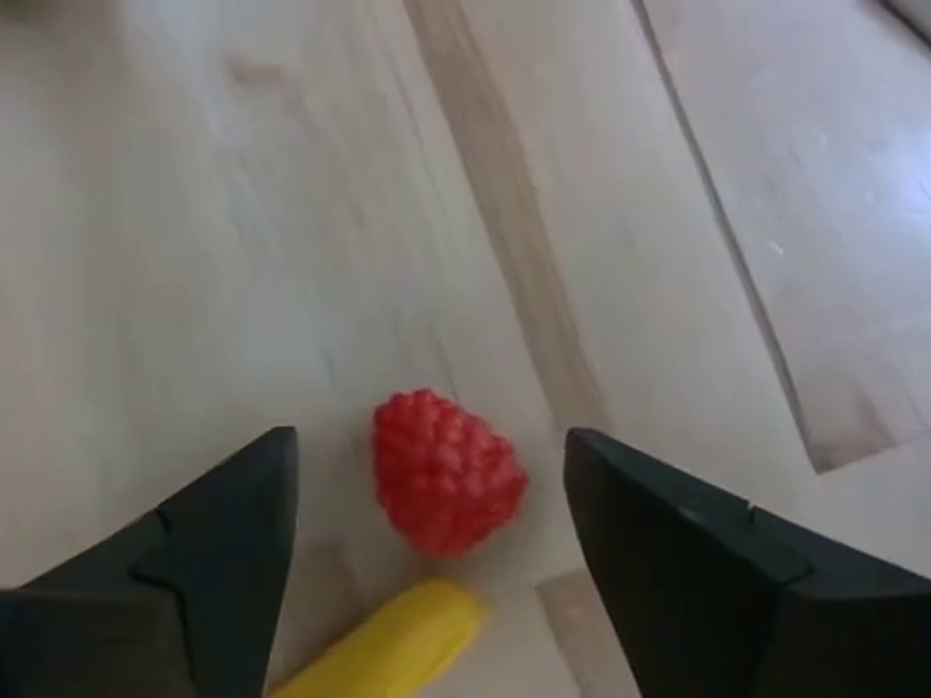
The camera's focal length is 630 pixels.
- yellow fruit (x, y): [377, 640]
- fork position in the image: fork not found
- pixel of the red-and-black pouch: not found
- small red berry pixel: [447, 472]
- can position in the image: can not visible
